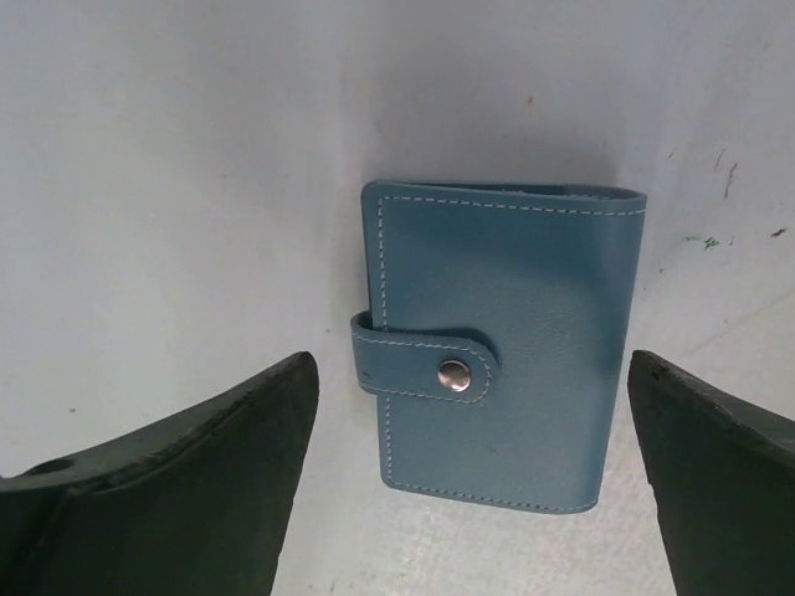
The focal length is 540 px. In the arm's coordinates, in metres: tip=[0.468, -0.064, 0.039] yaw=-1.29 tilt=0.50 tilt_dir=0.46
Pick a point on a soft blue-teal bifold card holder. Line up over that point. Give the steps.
Soft blue-teal bifold card holder: at (491, 328)
Going straight down, the gripper lands at: (471, 362)
Error right in the picture ≈ 0.005 m
Error up in the picture ≈ 0.009 m
Picture right, in the arm's axes = (cos(yaw), sin(yaw)) = (cos(-1.29), sin(-1.29)) = (0.277, -0.961)
Picture up, in the arm's axes = (-sin(yaw), cos(yaw)) = (0.961, 0.277)
Move = error right × picture right + error up × picture up = 0.005 × (0.277, -0.961) + 0.009 × (0.961, 0.277) = (0.010, -0.002) m
Goal = tip + move = (0.468, -0.064) + (0.010, -0.002) = (0.478, -0.066) m
Length of the move = √(0.010² + (-0.002)²) = 0.010 m
Lined up already (within 0.02 m)? 0.010 < 0.02, so yes
